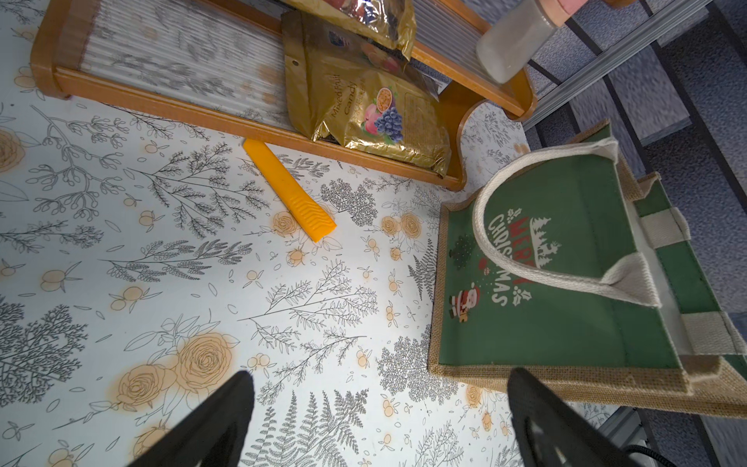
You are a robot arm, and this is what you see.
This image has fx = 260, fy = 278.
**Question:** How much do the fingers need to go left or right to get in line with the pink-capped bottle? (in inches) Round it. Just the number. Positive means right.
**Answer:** 6

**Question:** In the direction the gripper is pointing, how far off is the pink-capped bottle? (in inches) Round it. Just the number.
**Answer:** 12

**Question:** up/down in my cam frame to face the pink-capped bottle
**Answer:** up

